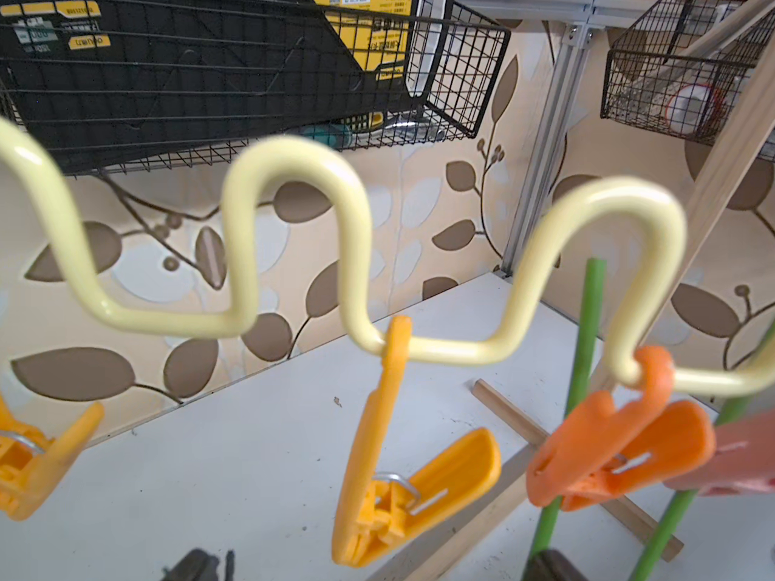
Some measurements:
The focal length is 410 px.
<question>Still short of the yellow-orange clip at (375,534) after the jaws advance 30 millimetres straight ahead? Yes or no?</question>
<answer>no</answer>
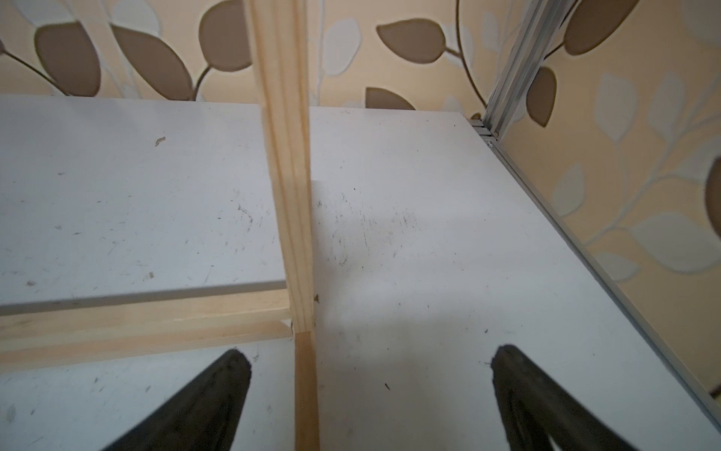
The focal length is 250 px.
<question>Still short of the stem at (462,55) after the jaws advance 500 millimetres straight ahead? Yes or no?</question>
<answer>no</answer>
